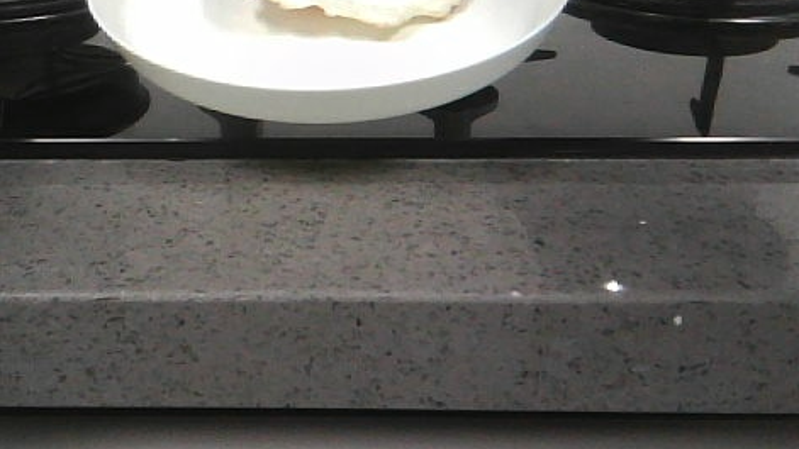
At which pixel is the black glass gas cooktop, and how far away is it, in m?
(699, 33), 0.443 m
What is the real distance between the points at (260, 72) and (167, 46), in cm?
4.1
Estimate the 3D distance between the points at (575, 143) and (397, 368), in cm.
12.0
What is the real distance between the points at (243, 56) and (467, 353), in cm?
13.2
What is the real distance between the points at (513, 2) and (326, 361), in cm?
16.5
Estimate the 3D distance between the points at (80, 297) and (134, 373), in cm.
2.8
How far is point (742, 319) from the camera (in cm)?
23.2
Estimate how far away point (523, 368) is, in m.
0.239
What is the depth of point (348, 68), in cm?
29.3
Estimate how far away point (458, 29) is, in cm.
31.0
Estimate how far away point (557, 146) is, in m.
0.309
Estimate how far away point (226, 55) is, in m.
0.303
